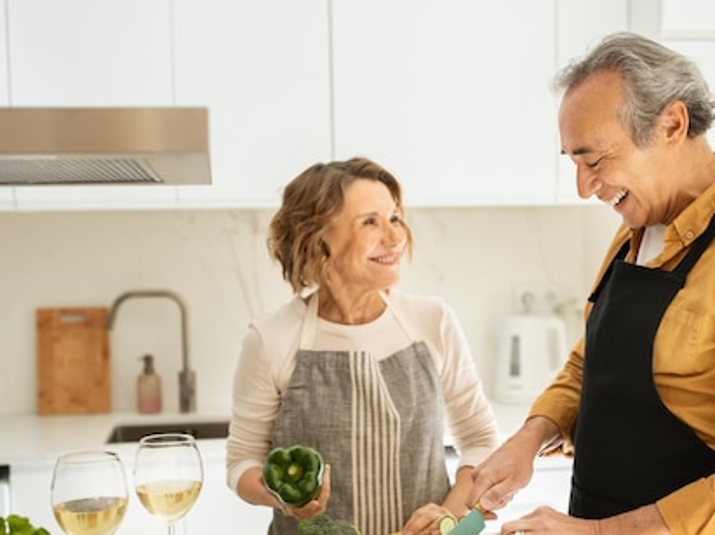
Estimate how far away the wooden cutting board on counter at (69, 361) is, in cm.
381.2
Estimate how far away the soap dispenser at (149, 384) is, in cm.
375.4
